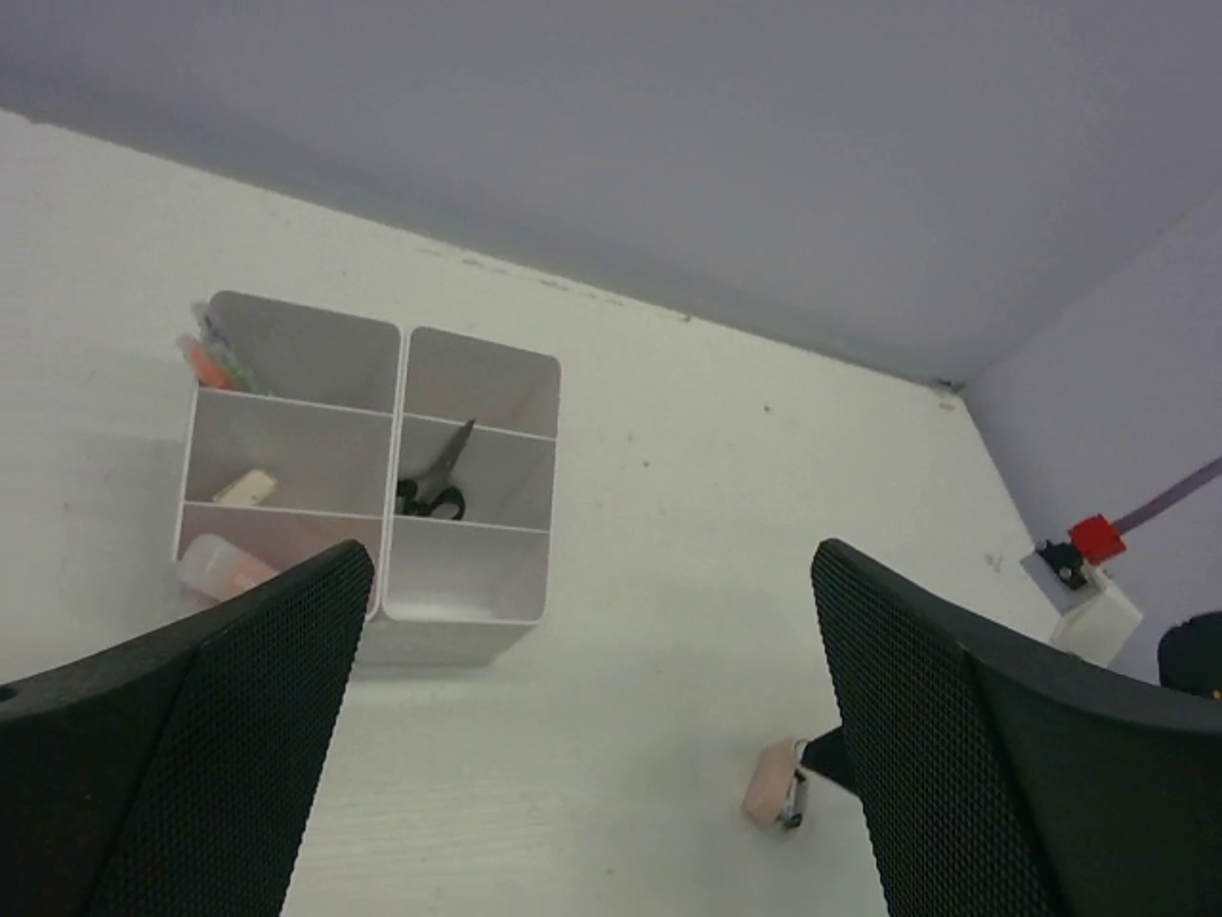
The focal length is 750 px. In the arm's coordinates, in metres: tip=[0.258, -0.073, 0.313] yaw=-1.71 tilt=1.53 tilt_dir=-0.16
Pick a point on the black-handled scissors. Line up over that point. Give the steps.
Black-handled scissors: at (436, 490)
Going straight down, the gripper lands at: (308, 870)
Gap right in the picture ≈ 0.015 m
Gap up in the picture ≈ 0.200 m
Picture right, in the arm's axes = (cos(yaw), sin(yaw)) = (cos(-1.71), sin(-1.71)) = (-0.139, -0.990)
Picture up, in the arm's axes = (-sin(yaw), cos(yaw)) = (0.990, -0.139)
Move = gap right × picture right + gap up × picture up = 0.015 × (-0.139, -0.990) + 0.200 × (0.990, -0.139) = (0.196, -0.043) m
New position = tip + move = (0.258, -0.073) + (0.196, -0.043) = (0.454, -0.116) m
Length of the move = √(0.196² + (-0.043)²) = 0.201 m
Lined up before moving (within 0.02 m)? 0.201 ≥ 0.02, so no
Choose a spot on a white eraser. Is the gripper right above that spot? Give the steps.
White eraser: at (241, 488)
Going straight down, the gripper lands at: (308, 870)
Gap right in the picture ≈ -0.086 m
Gap up in the picture ≈ 0.166 m
Picture right, in the arm's axes = (cos(yaw), sin(yaw)) = (cos(-1.71), sin(-1.71)) = (-0.139, -0.990)
Picture up, in the arm's axes = (-sin(yaw), cos(yaw)) = (0.990, -0.139)
Move = gap right × picture right + gap up × picture up = -0.086 × (-0.139, -0.990) + 0.166 × (0.990, -0.139) = (0.176, 0.062) m
New position = tip + move = (0.258, -0.073) + (0.176, 0.062) = (0.434, -0.011) m
Length of the move = √(0.176² + 0.062²) = 0.187 m
Lined up (within 0.02 m)? 0.187 ≥ 0.02, so no
